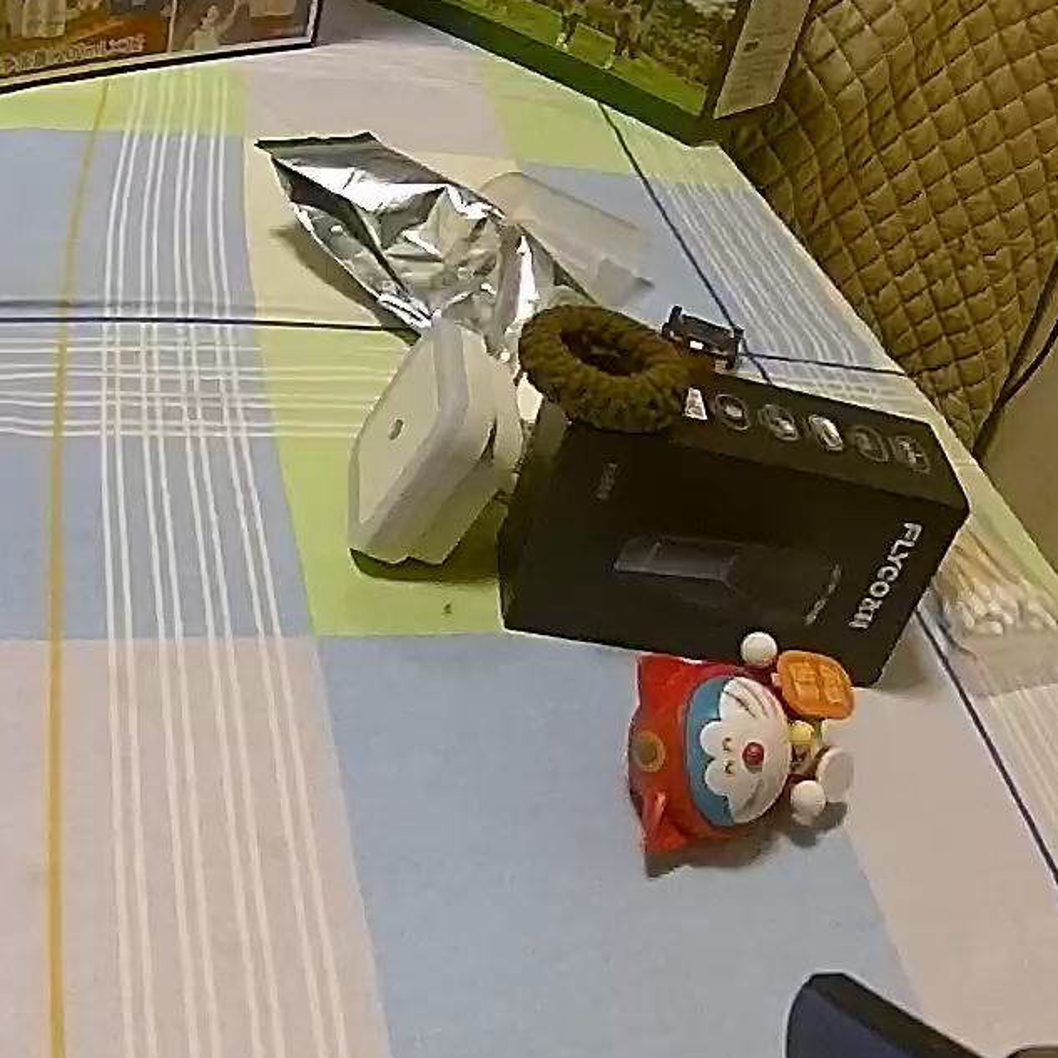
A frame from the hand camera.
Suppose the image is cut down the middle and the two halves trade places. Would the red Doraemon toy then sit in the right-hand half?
no
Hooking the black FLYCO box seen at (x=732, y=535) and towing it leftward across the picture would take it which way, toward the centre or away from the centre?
toward the centre
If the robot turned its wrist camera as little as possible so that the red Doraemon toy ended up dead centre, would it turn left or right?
right
